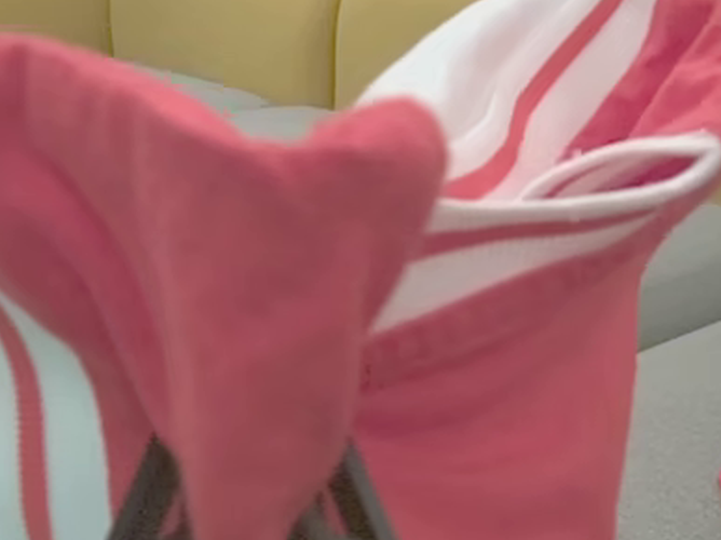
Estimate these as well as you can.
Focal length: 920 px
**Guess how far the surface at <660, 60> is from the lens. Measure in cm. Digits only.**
14.0

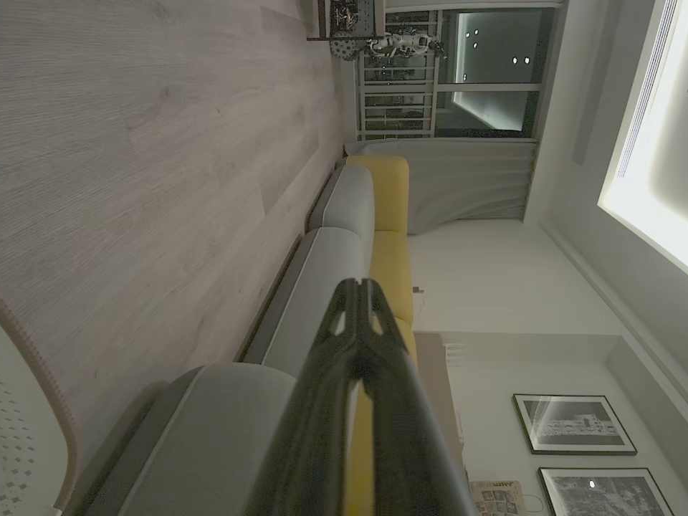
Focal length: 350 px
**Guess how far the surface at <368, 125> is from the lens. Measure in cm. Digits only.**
379.3

